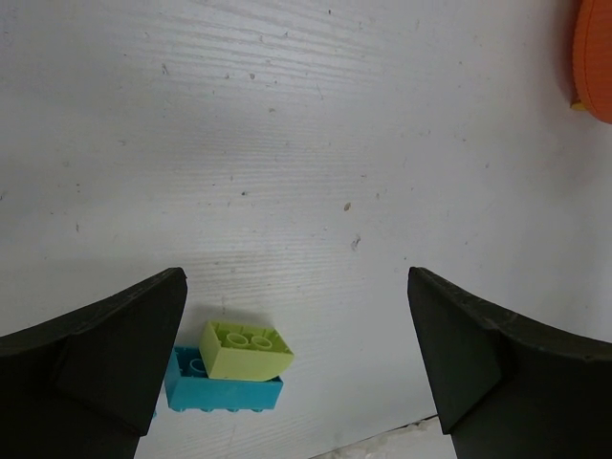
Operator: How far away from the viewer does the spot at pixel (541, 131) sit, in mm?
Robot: Somewhere near 311 mm.
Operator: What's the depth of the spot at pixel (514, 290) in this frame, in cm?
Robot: 35.8 cm from the camera.
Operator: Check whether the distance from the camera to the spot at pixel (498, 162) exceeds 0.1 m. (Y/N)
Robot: Y.
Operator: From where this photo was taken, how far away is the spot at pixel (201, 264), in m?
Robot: 0.214 m, roughly.
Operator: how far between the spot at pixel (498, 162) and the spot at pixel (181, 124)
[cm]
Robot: Approximately 24.3 cm.
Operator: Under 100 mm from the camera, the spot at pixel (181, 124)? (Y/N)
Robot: N.
